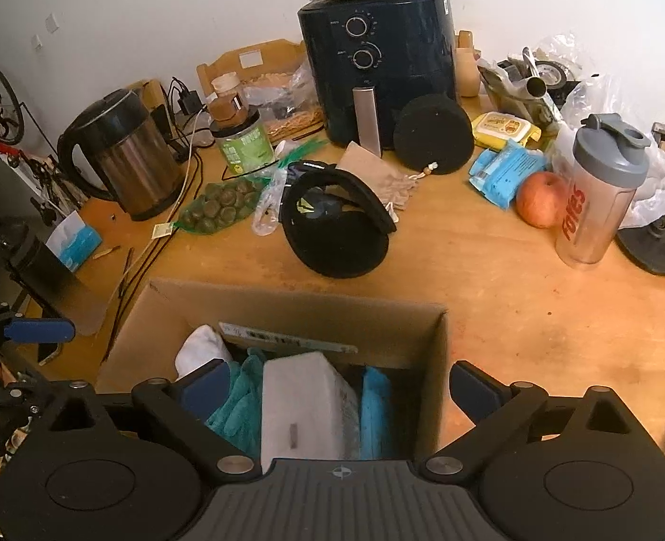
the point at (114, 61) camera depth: 100.4 cm
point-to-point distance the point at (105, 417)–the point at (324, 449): 16.1 cm
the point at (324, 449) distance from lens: 19.7 cm
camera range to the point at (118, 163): 57.5 cm
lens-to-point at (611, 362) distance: 29.9 cm
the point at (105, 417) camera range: 6.2 cm
